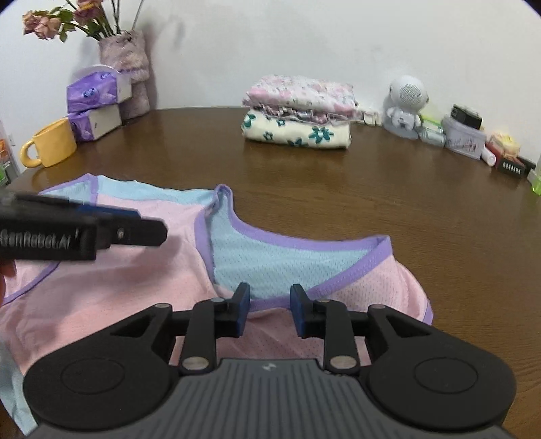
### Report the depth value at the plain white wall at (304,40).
The plain white wall at (304,40) appears at a camera distance of 43.6 centimeters.

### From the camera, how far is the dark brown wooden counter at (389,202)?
In this image, the depth of the dark brown wooden counter at (389,202) is roughly 26.5 centimeters.

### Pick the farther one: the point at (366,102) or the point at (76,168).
Of the point at (366,102) and the point at (76,168), the one farther from the camera is the point at (366,102).

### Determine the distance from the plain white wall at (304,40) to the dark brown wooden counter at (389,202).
The direct distance between the plain white wall at (304,40) and the dark brown wooden counter at (389,202) works out to 42.3 centimeters.

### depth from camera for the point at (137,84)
Along the camera's viewing axis, the point at (137,84) is 49.9 centimeters out.

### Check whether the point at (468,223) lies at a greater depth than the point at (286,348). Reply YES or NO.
YES

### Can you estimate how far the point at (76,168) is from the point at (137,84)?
The distance separating the point at (137,84) and the point at (76,168) is roughly 30.3 centimeters.

